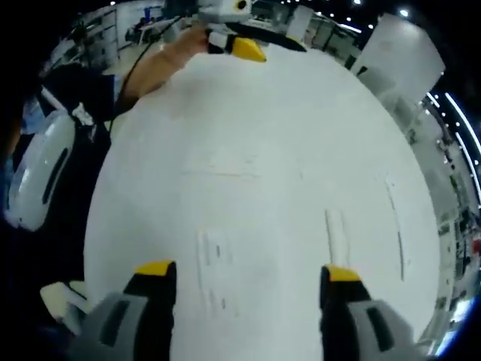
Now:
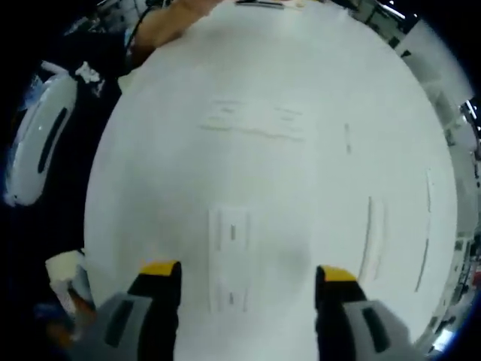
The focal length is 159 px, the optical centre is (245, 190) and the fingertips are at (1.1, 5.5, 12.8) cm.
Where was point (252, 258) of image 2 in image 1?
[235, 270]
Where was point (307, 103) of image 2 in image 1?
[267, 144]
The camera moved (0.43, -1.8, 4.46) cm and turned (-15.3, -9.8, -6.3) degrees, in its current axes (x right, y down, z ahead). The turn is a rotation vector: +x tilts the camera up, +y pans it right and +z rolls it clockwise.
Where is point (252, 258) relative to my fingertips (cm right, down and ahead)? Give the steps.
Same point in image 1: (235, 270)
Lens distortion: too large to triangulate
Depth ≈ 12.6 cm
Right of the camera ≈ 0.5 cm
Down from the camera ≈ 5.8 cm
From the fingertips = (right, down, depth) - fingertips = (0.5, 5.8, 12.6) - (1.1, 5.5, 12.8) = (-0.6, 0.3, -0.2) cm
Between the fingers? yes
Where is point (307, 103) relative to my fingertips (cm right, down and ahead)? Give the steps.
Same point in image 1: (267, 144)
Lens distortion: too large to triangulate
Depth ≈ 15.3 cm
Right of the camera ≈ 7.0 cm
Down from the camera ≈ -10.1 cm
From the fingertips = (right, down, depth) - fingertips = (7.0, -10.1, 15.3) - (1.1, 5.5, 12.8) = (5.9, -15.6, 2.5) cm
Between the fingers? no
